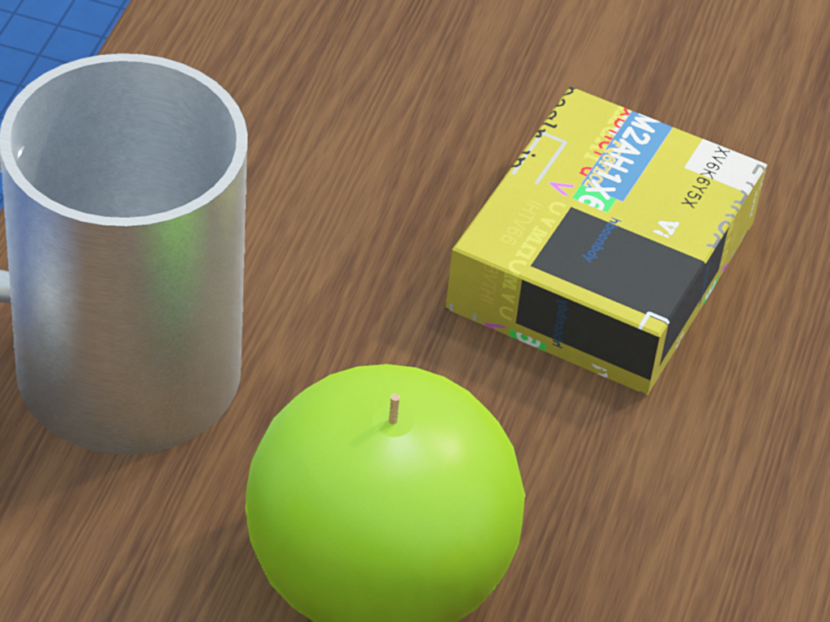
Input: Can you tell how far the box located at x=605, y=239 is from the camera (m)?
Output: 0.814 meters
Input: Which is further into the scene, the spot at x=471, y=480 or the spot at x=779, y=396?
Output: the spot at x=779, y=396
Input: What's the range from the camera to the spot at x=660, y=350 (m)?
Output: 0.798 meters
Input: Which is the more faraway one, the spot at x=485, y=304 or the spot at x=281, y=575?
Output: the spot at x=485, y=304
Input: How far does the spot at x=482, y=250 lie from the point of view of this shot (m)?
Output: 0.807 meters
Input: The spot at x=48, y=83 — depth (m)?
Output: 0.743 meters
